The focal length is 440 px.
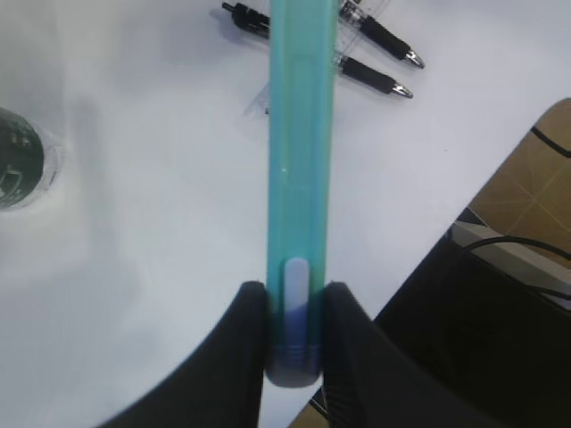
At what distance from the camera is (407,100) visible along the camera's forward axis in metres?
0.32

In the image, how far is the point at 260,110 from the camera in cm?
30.9

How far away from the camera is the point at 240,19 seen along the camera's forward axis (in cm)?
30.1

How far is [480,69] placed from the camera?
1.071 ft

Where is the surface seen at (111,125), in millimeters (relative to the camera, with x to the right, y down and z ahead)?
(-118, -50, 299)

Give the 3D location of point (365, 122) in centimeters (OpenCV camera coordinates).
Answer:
(5.7, -5.5, 31.7)

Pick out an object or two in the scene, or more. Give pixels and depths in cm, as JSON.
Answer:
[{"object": "teal knife", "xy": [302, 134], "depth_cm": 10.2}]

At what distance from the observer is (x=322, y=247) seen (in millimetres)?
109

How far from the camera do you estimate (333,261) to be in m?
0.31

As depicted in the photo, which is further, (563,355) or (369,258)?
(563,355)

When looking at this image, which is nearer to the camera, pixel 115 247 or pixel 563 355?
pixel 115 247

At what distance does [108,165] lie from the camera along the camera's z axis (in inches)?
11.72

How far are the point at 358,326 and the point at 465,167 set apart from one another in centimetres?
26.3

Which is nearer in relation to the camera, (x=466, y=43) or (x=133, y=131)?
(x=133, y=131)

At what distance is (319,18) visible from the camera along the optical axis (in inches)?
3.87

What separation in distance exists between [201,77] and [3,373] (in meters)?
0.23

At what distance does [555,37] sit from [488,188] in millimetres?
739

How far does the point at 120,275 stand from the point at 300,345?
0.22 m
